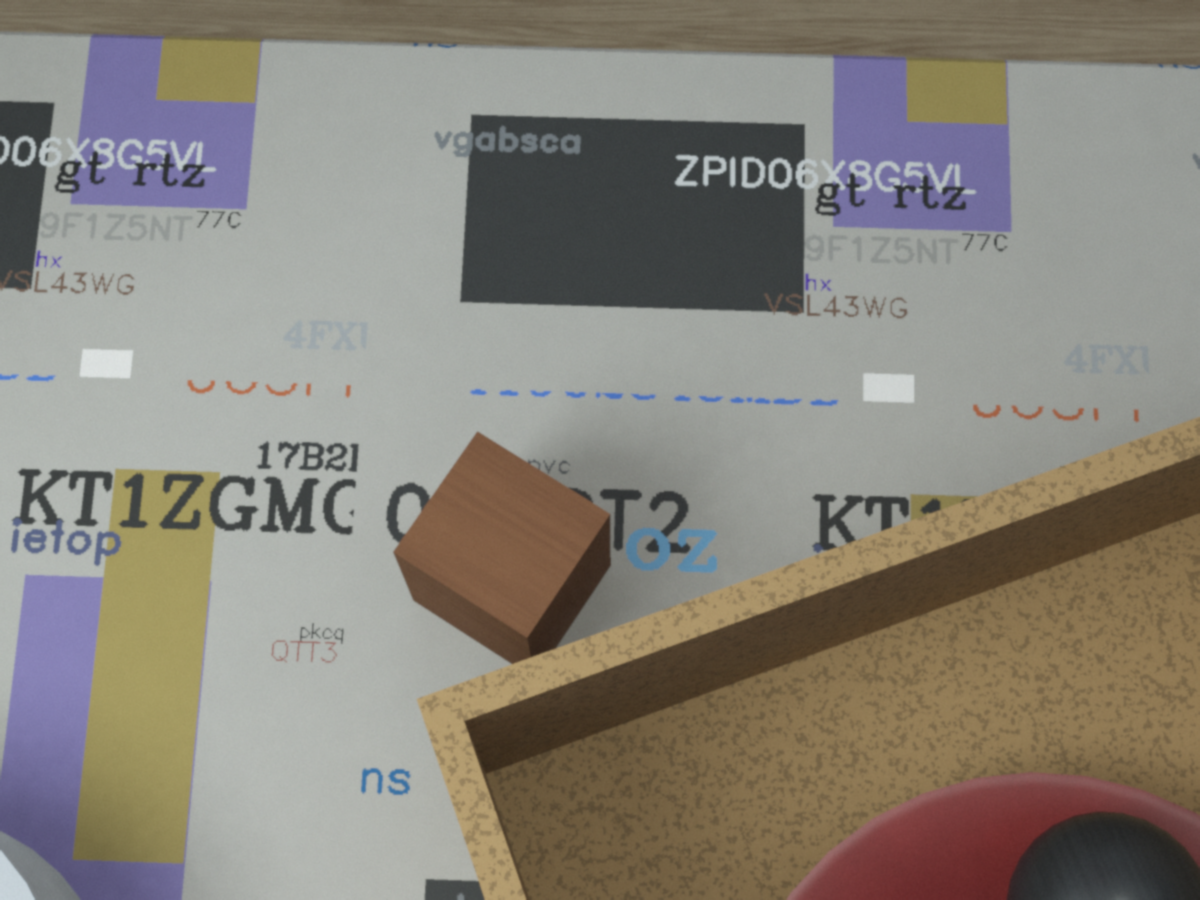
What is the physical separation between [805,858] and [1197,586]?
114mm

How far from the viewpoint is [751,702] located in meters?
0.481

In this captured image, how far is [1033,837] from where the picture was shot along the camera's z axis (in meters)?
0.458

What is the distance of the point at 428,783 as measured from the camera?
47.9cm

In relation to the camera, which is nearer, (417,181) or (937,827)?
(937,827)

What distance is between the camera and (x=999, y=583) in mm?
485

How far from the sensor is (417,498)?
19.68 inches

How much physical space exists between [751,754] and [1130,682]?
9.1 centimetres

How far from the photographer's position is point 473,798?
1.324 ft

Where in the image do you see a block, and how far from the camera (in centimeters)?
(505, 552), 44.7 centimeters

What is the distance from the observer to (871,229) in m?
0.520

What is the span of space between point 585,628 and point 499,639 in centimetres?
3.1

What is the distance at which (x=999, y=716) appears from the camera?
480 mm

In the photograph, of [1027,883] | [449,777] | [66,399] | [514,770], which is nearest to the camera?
[449,777]

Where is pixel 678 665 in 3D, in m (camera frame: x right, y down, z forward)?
(0.017, 0.046, 0.435)

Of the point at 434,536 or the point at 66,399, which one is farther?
the point at 66,399

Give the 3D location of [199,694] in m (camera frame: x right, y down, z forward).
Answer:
(-0.095, 0.058, 0.486)

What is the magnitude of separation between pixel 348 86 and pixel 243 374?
82 millimetres
